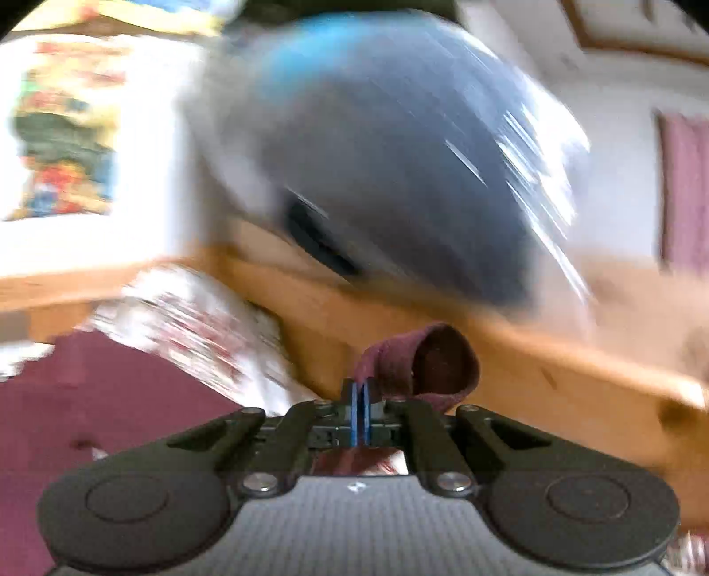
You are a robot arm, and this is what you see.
Point (133, 188) is further than point (127, 314) by how much, in millimeters? Answer in JSON.
Answer: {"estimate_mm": 127}
Point (173, 316) is further than point (479, 316) by how much, in millimeters? Answer in JSON.
Answer: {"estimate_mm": 105}
Point (163, 214) is further than point (395, 204) by how much, in millimeters? Answer in JSON.
Answer: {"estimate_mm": 335}
Along the viewing direction, how far away is point (573, 392), in millimeters? Answer in JSON.
Answer: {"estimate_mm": 164}
